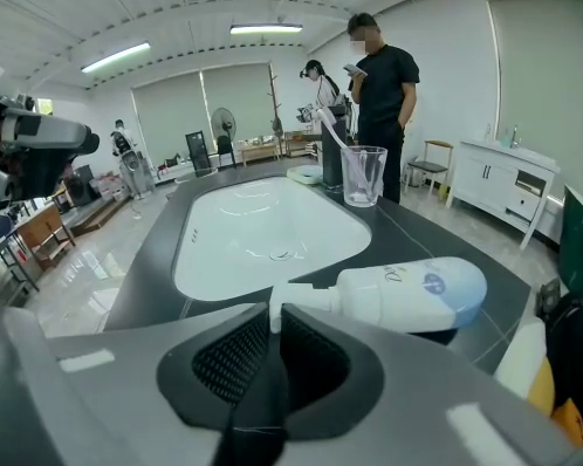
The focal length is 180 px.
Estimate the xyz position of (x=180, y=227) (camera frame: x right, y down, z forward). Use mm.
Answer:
(-214, -7, 308)

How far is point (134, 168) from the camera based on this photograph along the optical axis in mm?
2765

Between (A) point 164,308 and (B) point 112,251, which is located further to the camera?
(B) point 112,251

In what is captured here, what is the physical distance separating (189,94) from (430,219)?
16.042 feet

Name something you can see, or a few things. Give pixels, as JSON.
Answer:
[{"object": "bottle", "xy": [407, 294]}]

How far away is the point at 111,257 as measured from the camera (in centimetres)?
148.0

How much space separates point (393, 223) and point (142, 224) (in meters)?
2.856

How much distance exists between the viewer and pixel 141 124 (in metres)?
2.835

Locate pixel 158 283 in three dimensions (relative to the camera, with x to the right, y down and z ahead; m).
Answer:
(-0.165, 0.068, 0.187)

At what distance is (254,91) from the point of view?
3.345 m

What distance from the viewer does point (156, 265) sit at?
21.7cm

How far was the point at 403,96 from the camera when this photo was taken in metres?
0.851

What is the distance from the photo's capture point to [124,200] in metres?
2.878

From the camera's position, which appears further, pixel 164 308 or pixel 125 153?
pixel 125 153

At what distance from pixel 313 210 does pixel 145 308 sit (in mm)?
304

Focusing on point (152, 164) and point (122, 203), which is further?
point (152, 164)

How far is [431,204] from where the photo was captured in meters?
1.703

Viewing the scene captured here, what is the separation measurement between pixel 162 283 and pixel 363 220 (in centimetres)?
29.5
